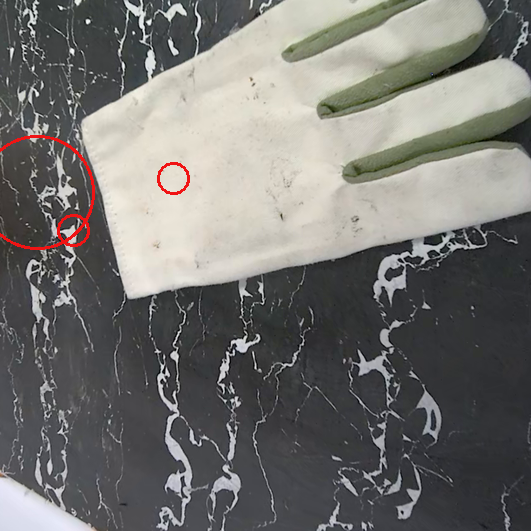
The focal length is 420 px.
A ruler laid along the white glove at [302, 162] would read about twenty-six centimetres.
